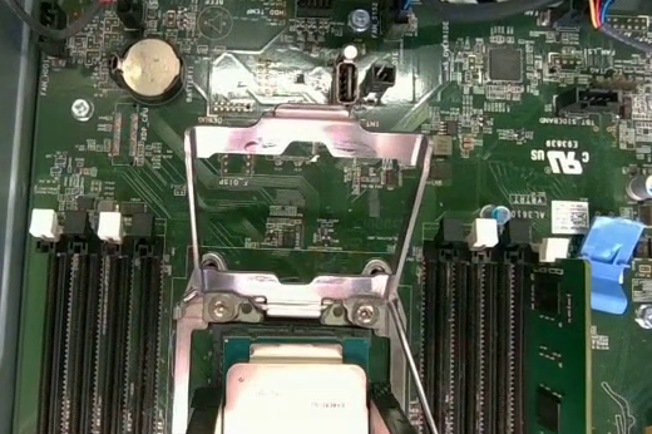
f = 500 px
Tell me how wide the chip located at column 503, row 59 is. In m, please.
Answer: 0.011 meters
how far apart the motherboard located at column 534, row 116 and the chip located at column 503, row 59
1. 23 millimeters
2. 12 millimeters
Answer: 1.
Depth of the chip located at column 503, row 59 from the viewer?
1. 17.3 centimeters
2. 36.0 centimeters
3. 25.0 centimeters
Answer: 1.
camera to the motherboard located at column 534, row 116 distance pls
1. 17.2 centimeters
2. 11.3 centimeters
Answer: 1.
